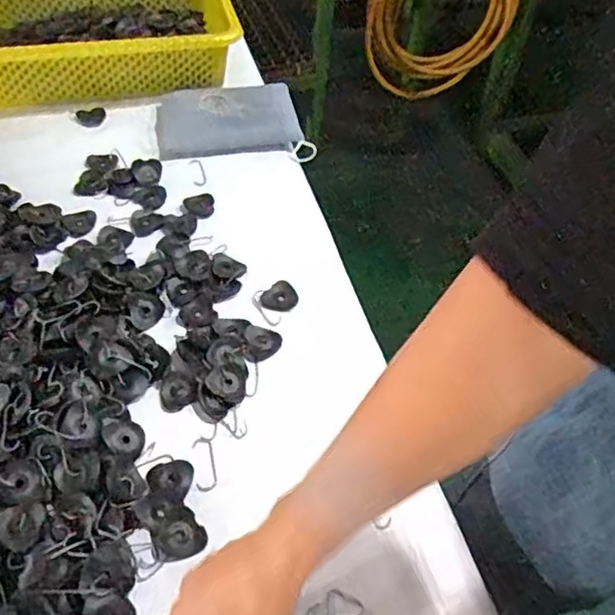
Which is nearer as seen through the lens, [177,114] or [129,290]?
[129,290]

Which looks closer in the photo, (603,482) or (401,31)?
(603,482)

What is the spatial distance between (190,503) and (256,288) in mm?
224

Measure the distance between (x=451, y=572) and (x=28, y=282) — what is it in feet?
1.432

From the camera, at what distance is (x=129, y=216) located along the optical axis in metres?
0.688

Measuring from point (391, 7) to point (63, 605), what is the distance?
1391mm

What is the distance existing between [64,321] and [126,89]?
39.6 cm

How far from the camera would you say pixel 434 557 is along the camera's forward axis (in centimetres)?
49.3

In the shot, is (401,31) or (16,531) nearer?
(16,531)

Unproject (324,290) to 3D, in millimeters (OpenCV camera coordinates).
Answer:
(16, -17, 636)

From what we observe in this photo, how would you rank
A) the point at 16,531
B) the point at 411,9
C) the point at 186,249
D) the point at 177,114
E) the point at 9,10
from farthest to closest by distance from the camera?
the point at 411,9 → the point at 9,10 → the point at 177,114 → the point at 186,249 → the point at 16,531

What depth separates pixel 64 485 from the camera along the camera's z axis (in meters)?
0.483

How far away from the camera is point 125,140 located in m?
0.788

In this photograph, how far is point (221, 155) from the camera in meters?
0.777

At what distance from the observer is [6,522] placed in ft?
1.494

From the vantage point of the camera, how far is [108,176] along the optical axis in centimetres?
72.6

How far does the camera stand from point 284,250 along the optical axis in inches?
26.29

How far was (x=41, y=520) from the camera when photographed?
463mm

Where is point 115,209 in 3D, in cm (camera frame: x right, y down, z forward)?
(-21.0, -10.8, 69.6)

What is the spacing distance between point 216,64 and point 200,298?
37.1cm

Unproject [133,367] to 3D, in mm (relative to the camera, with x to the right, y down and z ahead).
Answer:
(-151, 52, 555)

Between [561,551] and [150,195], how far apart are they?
1.728 feet

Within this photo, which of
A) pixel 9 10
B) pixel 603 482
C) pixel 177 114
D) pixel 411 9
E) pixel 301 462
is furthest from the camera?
pixel 411 9
